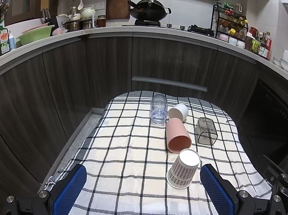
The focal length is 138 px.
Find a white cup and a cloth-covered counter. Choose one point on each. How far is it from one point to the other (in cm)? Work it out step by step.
White cup: pixel (178, 112), depth ≈ 49.9 cm
Cloth-covered counter: pixel (122, 198), depth ≈ 29.6 cm
Gap in the image plane ≈ 28.5 cm
Depth gap = 49.9 - 29.6 = 20.3 cm
Total distance = √(gap in the image plane² + depth gap²) = √(28.5² + 20.3²) = 35.0 cm
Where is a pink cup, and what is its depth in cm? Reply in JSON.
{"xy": [177, 135], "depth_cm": 38.4}
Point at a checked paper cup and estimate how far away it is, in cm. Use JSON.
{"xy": [183, 168], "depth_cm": 28.8}
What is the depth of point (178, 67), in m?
0.906
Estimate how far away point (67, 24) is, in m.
0.994
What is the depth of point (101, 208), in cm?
26.2
